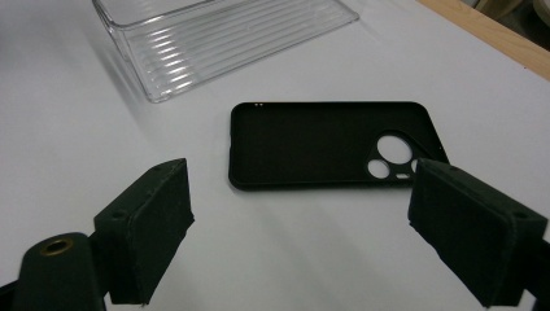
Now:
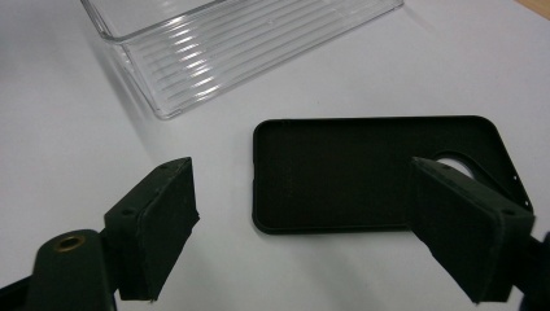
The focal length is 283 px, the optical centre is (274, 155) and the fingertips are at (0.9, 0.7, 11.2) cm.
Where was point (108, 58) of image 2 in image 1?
[105, 52]
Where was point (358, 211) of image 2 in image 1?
[317, 173]
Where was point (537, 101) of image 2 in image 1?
[460, 93]
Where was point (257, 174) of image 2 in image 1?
[233, 144]
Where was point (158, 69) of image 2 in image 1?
[151, 63]
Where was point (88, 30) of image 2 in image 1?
[89, 28]
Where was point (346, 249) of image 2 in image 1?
[307, 202]
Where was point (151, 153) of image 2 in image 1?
[144, 131]
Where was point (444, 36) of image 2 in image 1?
[390, 44]
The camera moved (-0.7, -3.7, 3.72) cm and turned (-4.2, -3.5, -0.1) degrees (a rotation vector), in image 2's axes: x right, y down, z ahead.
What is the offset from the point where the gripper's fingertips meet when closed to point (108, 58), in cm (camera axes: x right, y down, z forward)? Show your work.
Match in image 1: (105, 52)
Lens distortion: small
With the camera's turn undone = (105, 52) rotated by (4.2, 3.5, 0.1) degrees = (123, 32)
Shift in y = 32 - 58 = -26 px
Pixels from centre = 32 - 155 = -123 px
Depth = (focal length * move down - pixels from centre * move ahead) / shift = (283 * (-3.7) - (-123) * 3.72) / (-26) = (-1047.1 - (-457.56)) / (-26) = -589.54 / (-26) = 22.7 cm
Right of the camera ~ -13.4 cm
Down from the camera ~ -7.9 cm
Offset = (right, down, depth) - fingertips = (-13.4, -7.9, 22.7) - (0.9, 0.7, 11.2) = (-14.3, -8.6, 11.5) cm
Between the fingers? no
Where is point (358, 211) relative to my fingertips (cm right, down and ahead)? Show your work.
Match in image 1: (317, 173)
Lens distortion: small
With the camera's turn undone = (317, 173) rotated by (4.2, 3.5, 0.1) degrees = (335, 152)
Shift in y = 152 - 211 = -59 px
Pixels from centre = 152 - 155 = -3 px
Depth = (focal length * move down - pixels from centre * move ahead) / shift = (283 * (-3.7) - (-3) * 3.72) / (-59) = (-1047.1 - (-11.16)) / (-59) = -1035.94 / (-59) = 17.6 cm
Right of the camera = (x - centre x) * depth / focal length = (358 - 274) * 17.6 / 283 = 5.2 cm
Down from the camera = (y - centre y) * depth / focal length = (211 - 155) * 17.6 / 283 = 3.5 cm
Offset = (right, down, depth) - fingertips = (5.2, 3.5, 17.6) - (0.9, 0.7, 11.2) = (4.3, 2.8, 6.4) cm
Between the fingers? no
